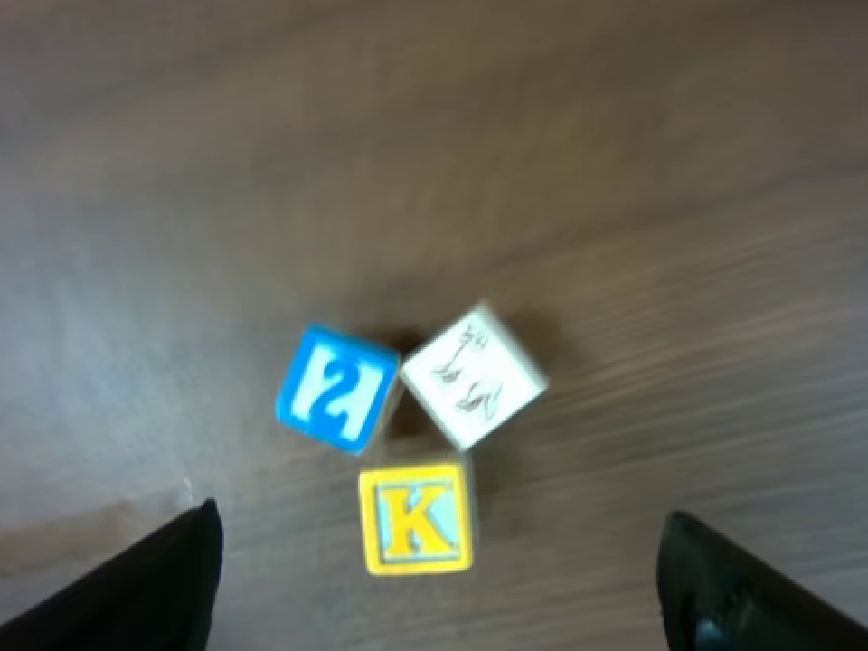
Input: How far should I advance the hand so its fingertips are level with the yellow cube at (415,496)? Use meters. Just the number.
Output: 0.056
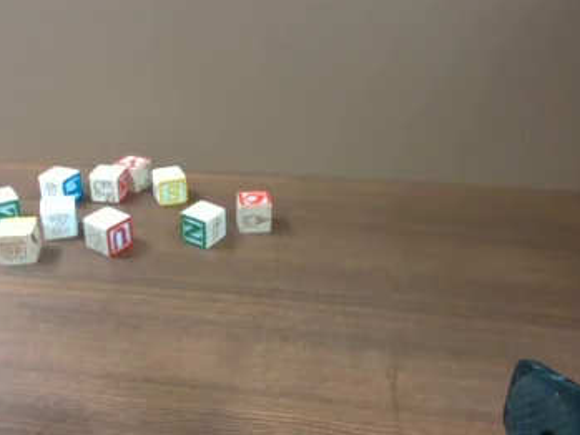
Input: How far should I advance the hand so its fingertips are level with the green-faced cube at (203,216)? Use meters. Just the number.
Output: 0.358
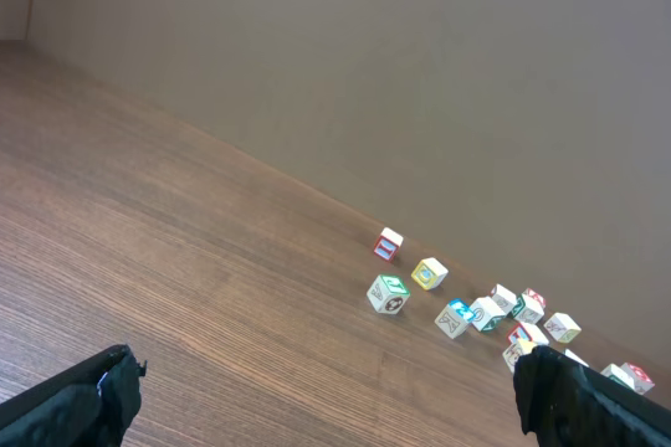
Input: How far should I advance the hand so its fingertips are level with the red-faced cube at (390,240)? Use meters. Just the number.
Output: 0.398
